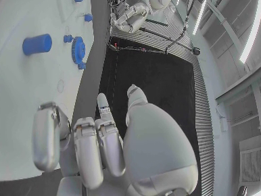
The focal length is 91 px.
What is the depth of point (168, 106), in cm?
125.6
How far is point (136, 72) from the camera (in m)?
1.212
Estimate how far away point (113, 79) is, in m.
1.117
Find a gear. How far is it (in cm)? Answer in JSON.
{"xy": [77, 49], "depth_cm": 19.8}
